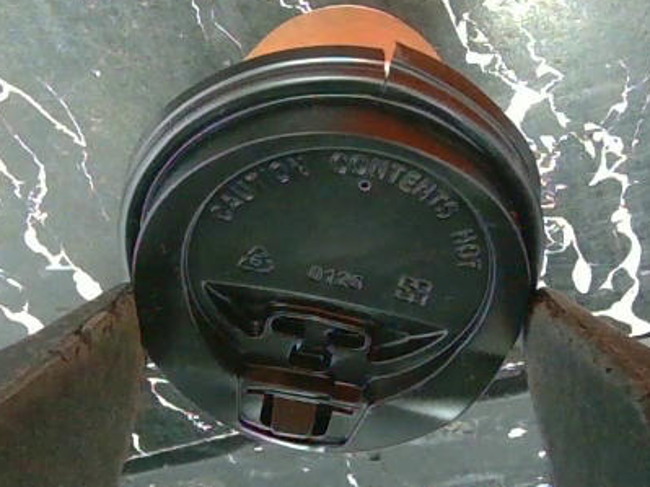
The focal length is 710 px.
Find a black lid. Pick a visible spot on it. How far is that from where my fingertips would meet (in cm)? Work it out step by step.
Where the fingertips would meet: at (334, 302), depth ≈ 14.9 cm
Black lid: at (331, 210), depth ≈ 12.7 cm
Forward = object depth - fingertip depth = 12.7 - 14.9 = -2.2 cm
Right of the fingertips ≈ 0.0 cm
Down from the fingertips ≈ -1.9 cm
Total distance = √(forward² + right² + down²) = √((-2.2)² + 0.0² + (-1.9)²) = 2.9 cm
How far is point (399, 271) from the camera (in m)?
0.135
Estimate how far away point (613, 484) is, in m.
0.102
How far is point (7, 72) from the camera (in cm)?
22.3
